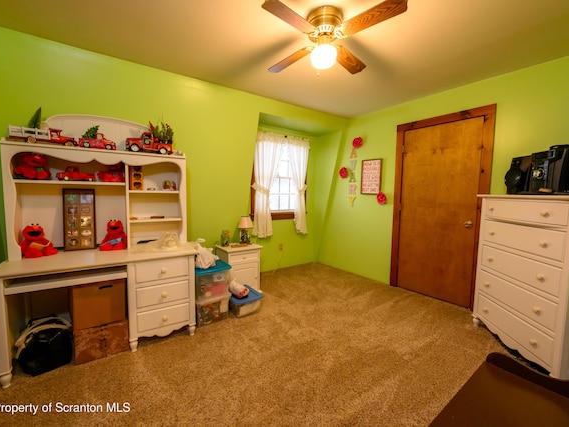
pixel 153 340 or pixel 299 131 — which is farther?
pixel 299 131

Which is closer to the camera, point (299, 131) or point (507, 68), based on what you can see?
point (507, 68)

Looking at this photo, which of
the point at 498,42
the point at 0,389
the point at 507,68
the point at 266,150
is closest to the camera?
the point at 0,389

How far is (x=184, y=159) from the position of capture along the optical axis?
230 cm

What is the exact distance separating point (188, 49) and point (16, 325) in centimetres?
251

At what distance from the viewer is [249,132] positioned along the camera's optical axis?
9.68ft

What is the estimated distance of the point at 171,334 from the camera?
82.4 inches

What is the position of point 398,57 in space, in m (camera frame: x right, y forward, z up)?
(0.97, 2.14, 1.33)

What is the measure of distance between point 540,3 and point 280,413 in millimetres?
2884

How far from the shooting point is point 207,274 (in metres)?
2.26

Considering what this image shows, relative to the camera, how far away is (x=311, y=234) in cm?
433

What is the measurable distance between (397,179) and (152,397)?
10.9ft

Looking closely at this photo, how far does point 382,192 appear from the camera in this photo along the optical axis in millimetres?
3442

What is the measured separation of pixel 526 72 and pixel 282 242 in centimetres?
326

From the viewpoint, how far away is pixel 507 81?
2450 mm

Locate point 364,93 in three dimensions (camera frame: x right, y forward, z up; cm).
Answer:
(91, 288, 139)

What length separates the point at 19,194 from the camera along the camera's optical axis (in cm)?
185

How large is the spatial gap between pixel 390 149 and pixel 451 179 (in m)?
0.84

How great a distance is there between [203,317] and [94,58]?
2.48m

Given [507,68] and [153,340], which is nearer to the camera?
[153,340]

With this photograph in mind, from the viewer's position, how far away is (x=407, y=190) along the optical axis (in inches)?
126

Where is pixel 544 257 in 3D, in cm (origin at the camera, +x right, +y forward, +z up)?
(178, 177, -30)

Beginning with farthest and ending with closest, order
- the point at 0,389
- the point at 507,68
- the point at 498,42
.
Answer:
the point at 507,68, the point at 498,42, the point at 0,389
